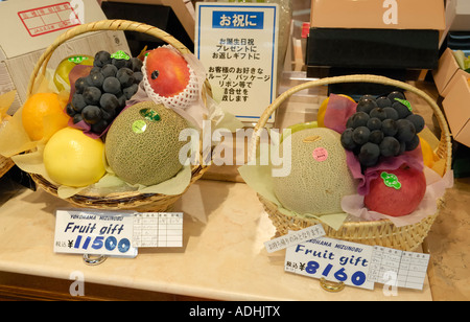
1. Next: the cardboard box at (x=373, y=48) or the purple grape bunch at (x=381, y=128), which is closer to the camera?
The purple grape bunch
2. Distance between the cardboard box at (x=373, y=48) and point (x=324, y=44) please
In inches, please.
~4.1 inches
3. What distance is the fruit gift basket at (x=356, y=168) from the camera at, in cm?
~98.8 centimeters
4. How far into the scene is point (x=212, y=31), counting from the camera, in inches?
~51.9 inches
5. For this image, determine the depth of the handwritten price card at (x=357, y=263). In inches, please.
~40.6 inches
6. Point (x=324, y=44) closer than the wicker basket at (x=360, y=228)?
No
